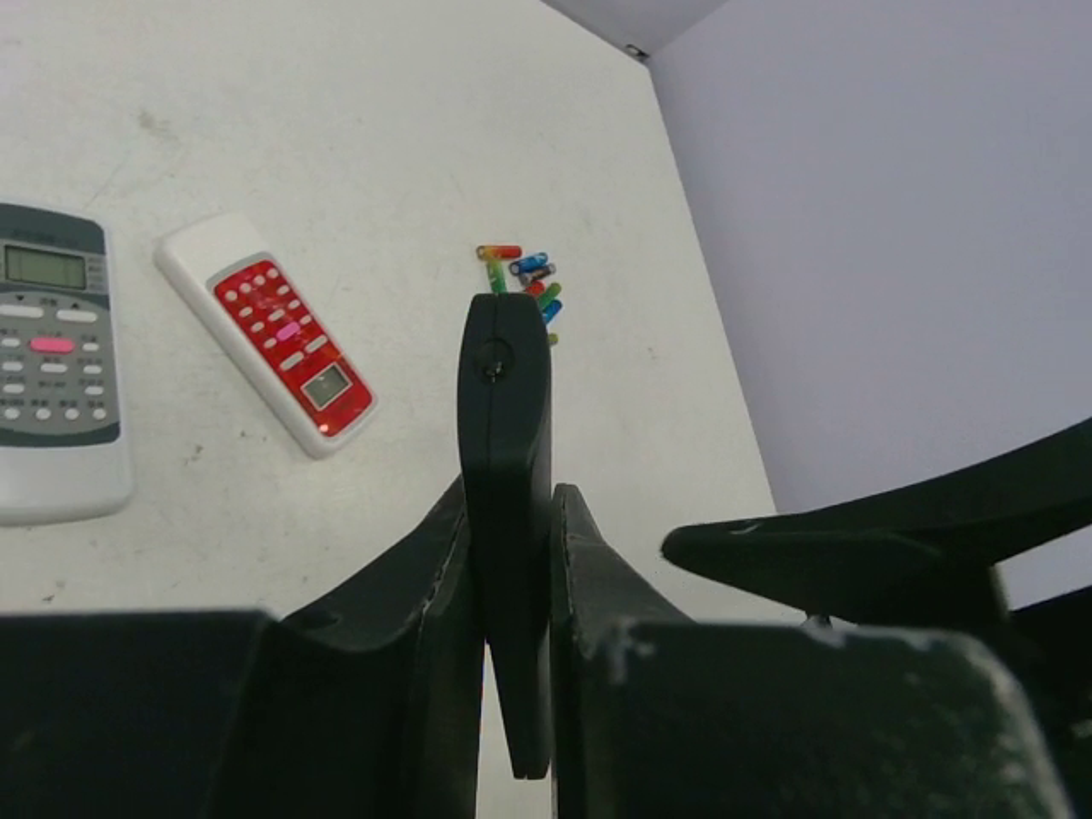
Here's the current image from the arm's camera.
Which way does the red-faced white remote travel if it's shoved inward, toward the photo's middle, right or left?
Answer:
Right
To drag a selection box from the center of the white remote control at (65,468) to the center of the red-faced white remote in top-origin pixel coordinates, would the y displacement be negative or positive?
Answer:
Negative
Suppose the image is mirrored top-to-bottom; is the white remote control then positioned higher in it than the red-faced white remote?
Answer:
Yes
